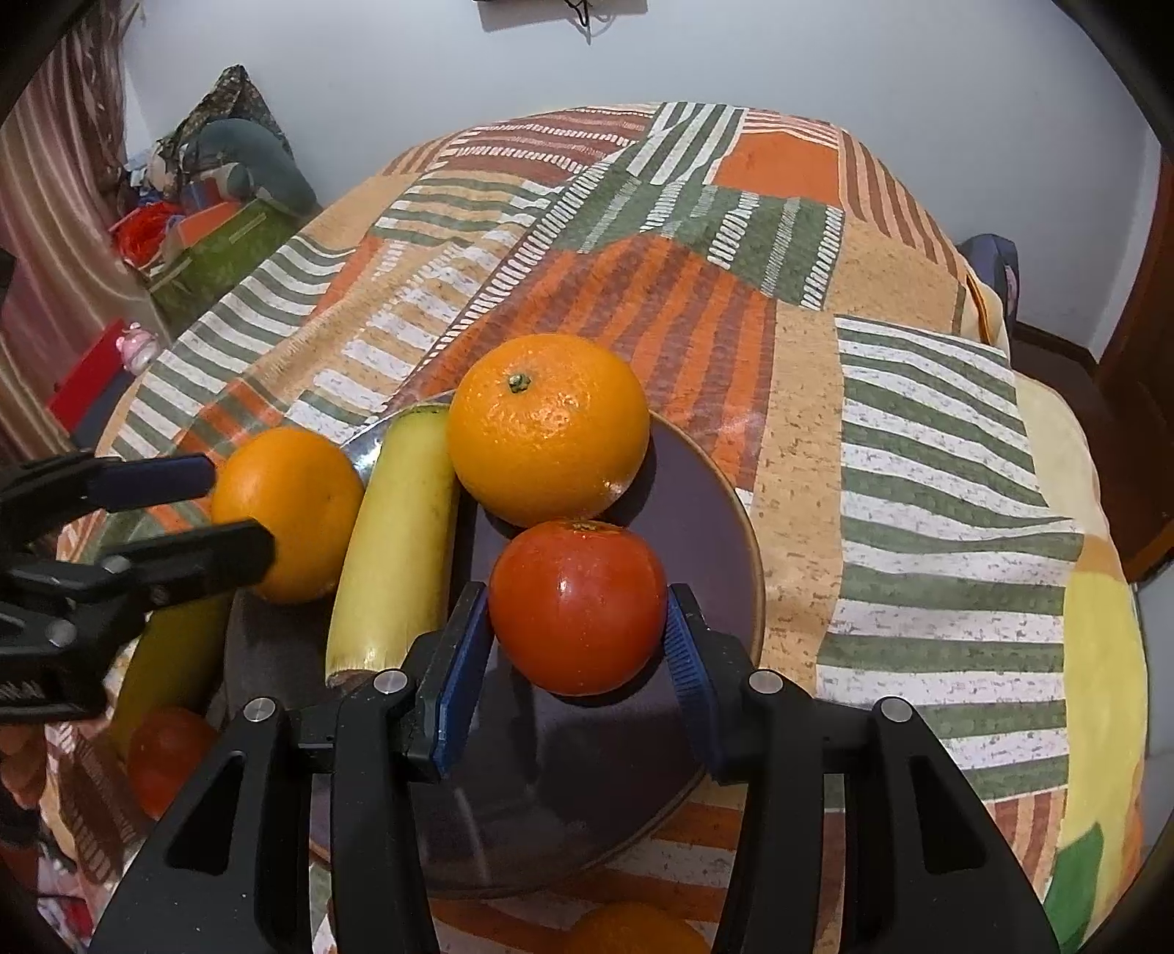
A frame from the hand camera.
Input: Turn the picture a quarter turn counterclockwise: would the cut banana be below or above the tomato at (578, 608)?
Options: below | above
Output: below
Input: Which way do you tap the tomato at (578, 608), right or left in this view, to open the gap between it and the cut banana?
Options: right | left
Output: right
